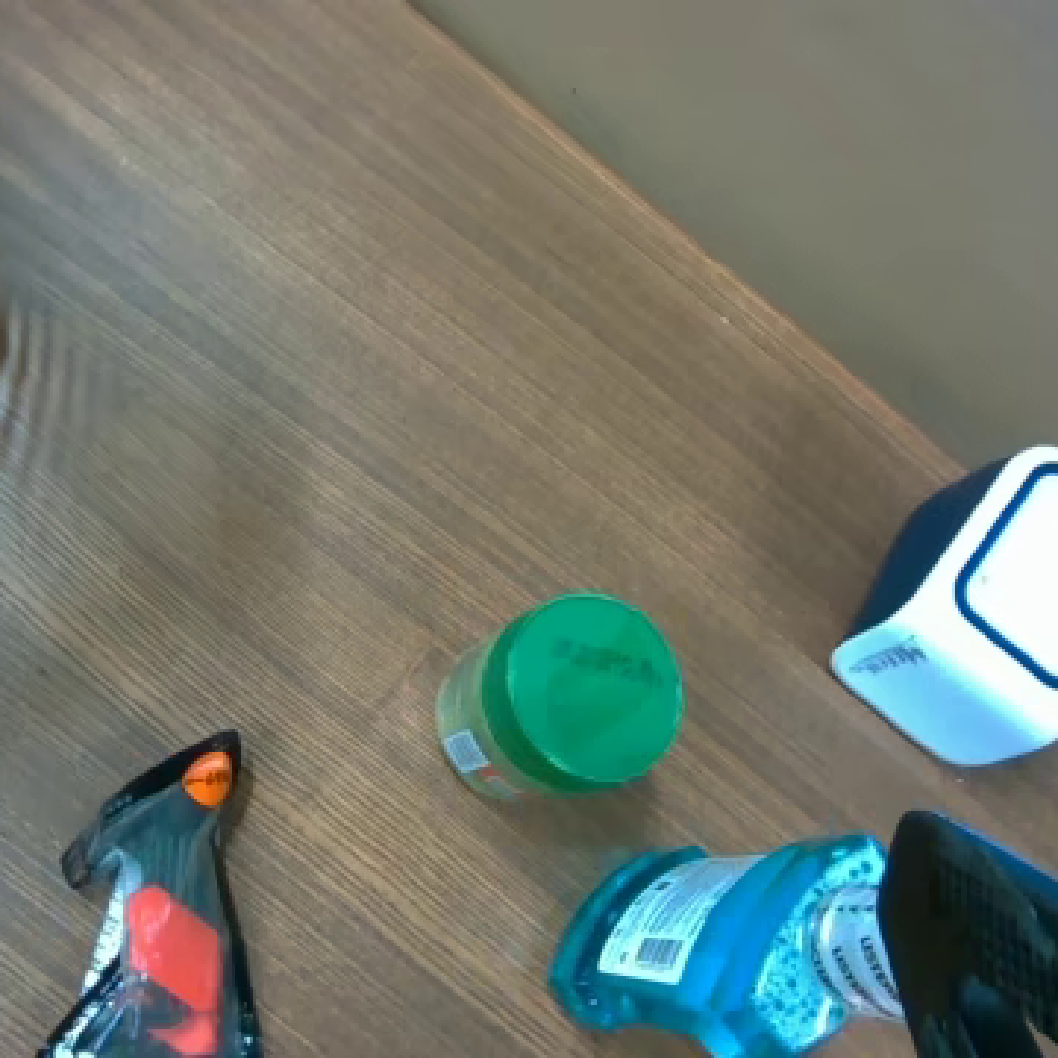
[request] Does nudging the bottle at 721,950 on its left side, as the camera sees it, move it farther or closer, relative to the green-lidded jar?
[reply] farther
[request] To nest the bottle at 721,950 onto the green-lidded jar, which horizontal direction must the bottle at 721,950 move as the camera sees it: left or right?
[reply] left
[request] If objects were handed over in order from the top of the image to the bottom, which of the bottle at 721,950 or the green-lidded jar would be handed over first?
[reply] the green-lidded jar
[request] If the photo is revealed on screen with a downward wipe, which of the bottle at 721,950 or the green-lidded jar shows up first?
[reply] the green-lidded jar
